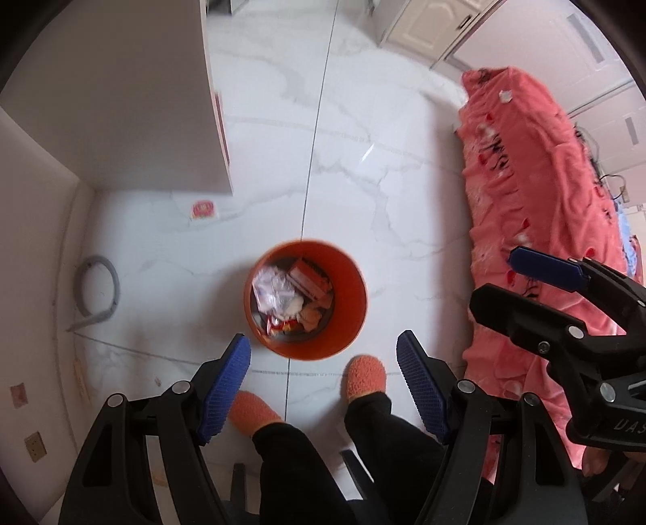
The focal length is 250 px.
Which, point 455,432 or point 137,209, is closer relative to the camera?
point 455,432

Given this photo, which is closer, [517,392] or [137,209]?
[517,392]

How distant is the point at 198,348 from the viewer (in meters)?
0.611

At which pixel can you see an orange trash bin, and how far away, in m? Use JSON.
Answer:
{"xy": [355, 290], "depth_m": 0.505}

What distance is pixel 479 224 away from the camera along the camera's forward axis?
0.764 meters

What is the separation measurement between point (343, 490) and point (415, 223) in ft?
3.292

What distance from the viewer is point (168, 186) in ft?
1.916

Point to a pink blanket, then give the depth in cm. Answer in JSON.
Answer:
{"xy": [525, 193], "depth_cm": 52.6}

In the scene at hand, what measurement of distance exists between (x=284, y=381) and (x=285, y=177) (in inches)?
23.73

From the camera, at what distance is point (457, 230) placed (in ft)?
2.766

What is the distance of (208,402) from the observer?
0.246ft

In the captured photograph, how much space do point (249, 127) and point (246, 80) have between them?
26.9cm

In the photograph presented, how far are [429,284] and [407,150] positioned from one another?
516mm

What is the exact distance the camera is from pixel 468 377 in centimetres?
70.1

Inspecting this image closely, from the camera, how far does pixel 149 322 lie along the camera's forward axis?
22.82 inches

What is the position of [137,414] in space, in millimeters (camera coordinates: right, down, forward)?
(-68, 50, 62)

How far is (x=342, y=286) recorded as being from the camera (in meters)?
0.583

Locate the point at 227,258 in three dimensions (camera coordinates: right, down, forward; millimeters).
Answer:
(-259, -54, 652)

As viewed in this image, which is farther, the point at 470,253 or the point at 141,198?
the point at 470,253
